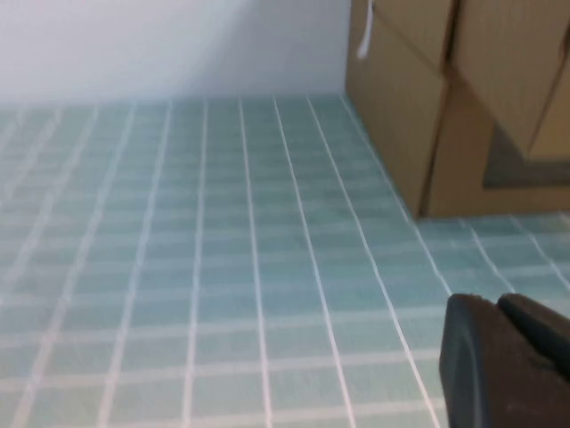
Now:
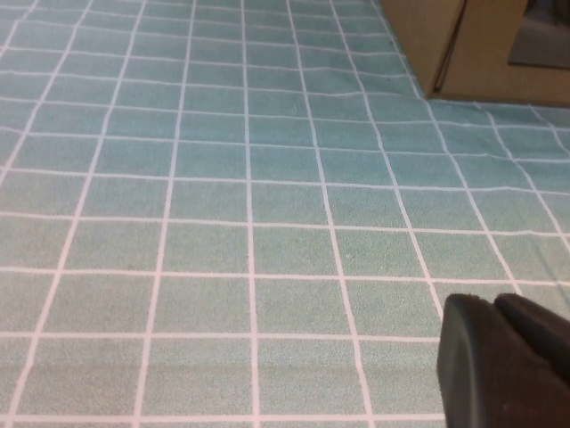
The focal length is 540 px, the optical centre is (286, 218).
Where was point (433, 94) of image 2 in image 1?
[420, 217]
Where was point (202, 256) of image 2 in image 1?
[227, 408]
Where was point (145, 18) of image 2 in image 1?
[162, 175]
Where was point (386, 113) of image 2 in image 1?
[379, 241]
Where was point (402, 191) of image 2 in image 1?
[399, 319]
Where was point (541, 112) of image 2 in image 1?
[520, 222]
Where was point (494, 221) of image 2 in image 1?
hidden
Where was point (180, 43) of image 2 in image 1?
[193, 194]
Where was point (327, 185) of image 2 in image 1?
[332, 322]
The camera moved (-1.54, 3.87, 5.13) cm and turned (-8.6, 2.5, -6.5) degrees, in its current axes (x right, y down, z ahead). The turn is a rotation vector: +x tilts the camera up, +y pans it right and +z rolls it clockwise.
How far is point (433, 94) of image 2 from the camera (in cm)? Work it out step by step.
Match in image 1: (420, 217)
Lens distortion: small
Corrected for the turn = (420, 217) rotated by (8.6, -2.5, 6.5) degrees = (400, 150)
Disparity in y = 150 - 94 = 56 px
Pixels from centre = 150 - 218 = -68 px
Depth = (focal length * move down - pixels from centre * move ahead) / disparity = (540 * 3.87 - (-68) * 5.13) / 56 = (2089.8 - (-348.84)) / 56 = 2438.64 / 56 = 43.5 cm
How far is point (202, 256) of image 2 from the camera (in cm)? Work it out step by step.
Match in image 1: (227, 408)
Lens distortion: small
Corrected for the turn = (227, 408) rotated by (8.6, -2.5, 6.5) degrees = (190, 313)
Disparity in y = 313 - 256 = 57 px
Pixels from centre = 313 - 218 = 95 px
Depth = (focal length * move down - pixels from centre * move ahead) / disparity = (540 * 3.87 - 95 * 5.13) / 57 = (2089.8 - 487.35) / 57 = 1602.45 / 57 = 28.1 cm
